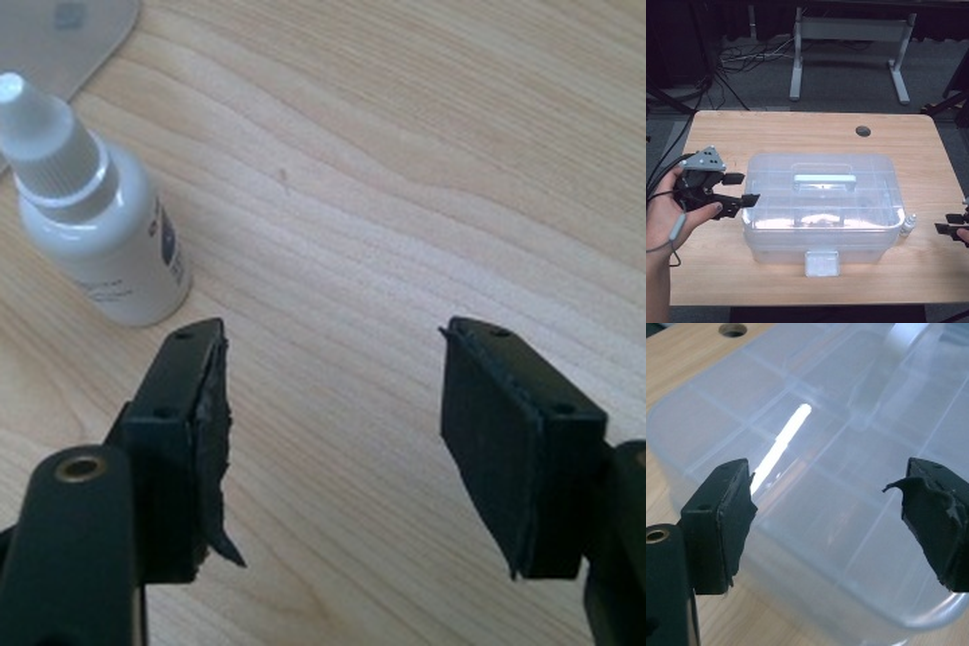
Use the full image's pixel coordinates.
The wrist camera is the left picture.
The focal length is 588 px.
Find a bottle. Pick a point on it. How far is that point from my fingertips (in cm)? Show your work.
Where the fingertips would meet: pixel (333, 357), depth ≈ 11.2 cm
Bottle: pixel (93, 224), depth ≈ 12.7 cm
Ahead = object depth - fingertip depth = 12.7 - 11.2 = 1.5 cm
Right of the fingertips ≈ -5.1 cm
Down from the fingertips ≈ -2.8 cm
Straight-line distance = √(ahead² + right² + down²) = √(1.5² + (-5.1)² + (-2.8)²) = 6.0 cm
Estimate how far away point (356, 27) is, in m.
0.21
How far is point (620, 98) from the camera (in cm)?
19.4
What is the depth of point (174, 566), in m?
0.07
